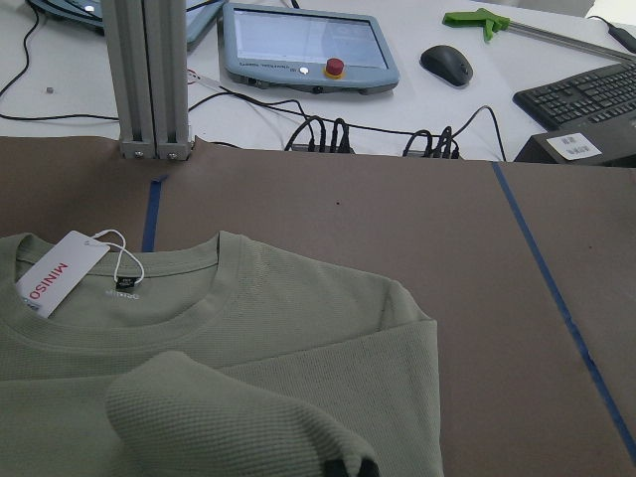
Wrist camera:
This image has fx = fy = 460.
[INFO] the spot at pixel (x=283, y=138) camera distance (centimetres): 70
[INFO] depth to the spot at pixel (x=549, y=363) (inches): 17
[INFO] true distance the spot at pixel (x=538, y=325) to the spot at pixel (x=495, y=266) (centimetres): 7
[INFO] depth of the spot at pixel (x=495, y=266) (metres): 0.48
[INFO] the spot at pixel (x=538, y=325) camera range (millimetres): 444
